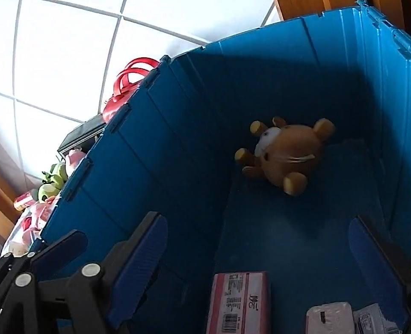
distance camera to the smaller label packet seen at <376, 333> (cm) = 22.4
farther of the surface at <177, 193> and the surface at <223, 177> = surface at <223, 177>
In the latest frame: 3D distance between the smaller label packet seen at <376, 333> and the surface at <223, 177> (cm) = 43.3
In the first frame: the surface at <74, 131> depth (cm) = 92.5
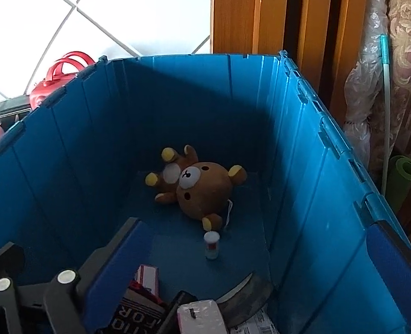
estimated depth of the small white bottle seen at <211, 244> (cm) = 44.9
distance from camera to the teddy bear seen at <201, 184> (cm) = 50.5
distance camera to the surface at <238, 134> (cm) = 60.2
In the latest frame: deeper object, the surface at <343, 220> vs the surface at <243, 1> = surface at <243, 1>
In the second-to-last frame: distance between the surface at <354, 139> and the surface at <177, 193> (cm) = 39.2
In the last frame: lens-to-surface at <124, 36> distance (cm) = 73.9
